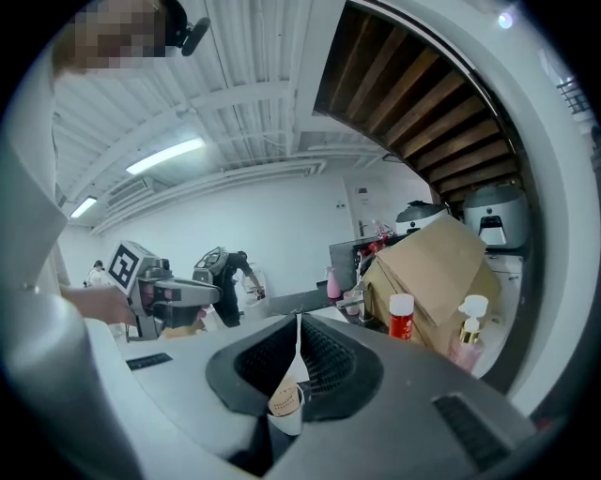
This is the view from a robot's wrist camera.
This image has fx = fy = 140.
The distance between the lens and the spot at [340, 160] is 2.787 metres.
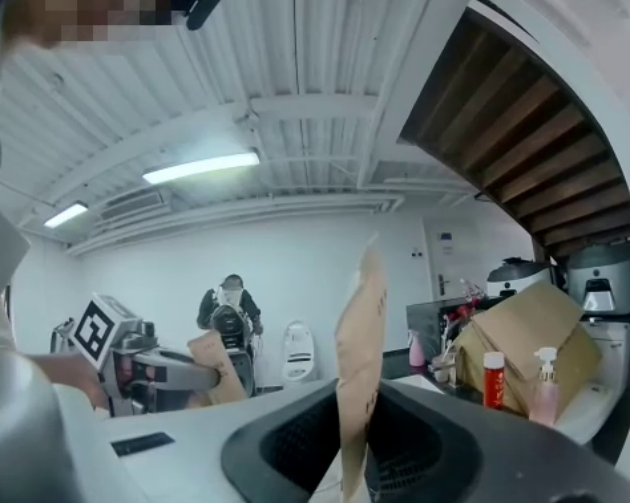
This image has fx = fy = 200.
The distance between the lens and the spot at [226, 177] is 2.458 metres.
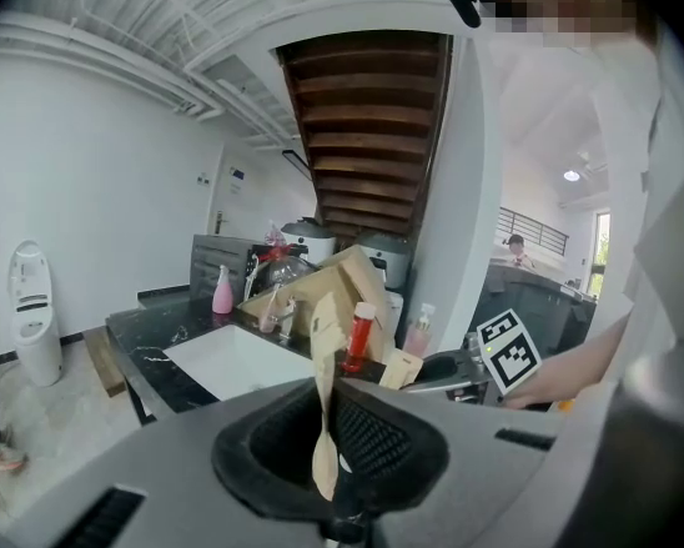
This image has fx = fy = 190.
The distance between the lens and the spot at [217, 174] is 2.159 metres.
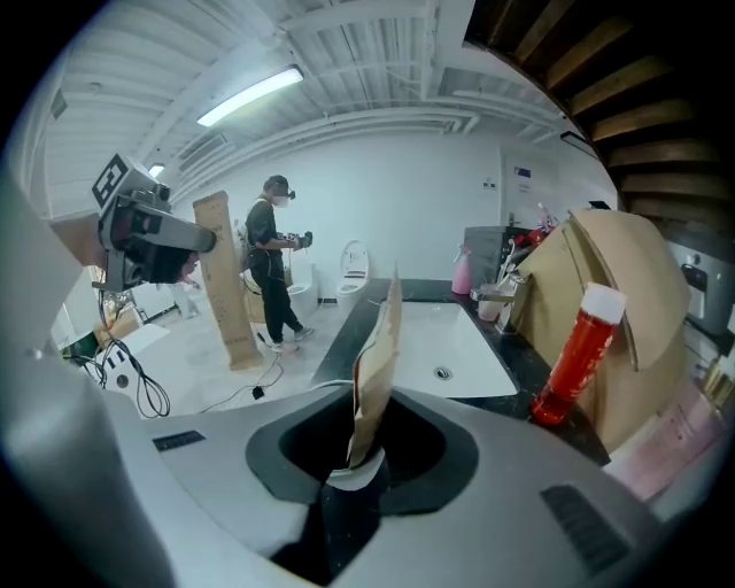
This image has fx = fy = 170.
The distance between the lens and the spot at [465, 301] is 0.624 metres.
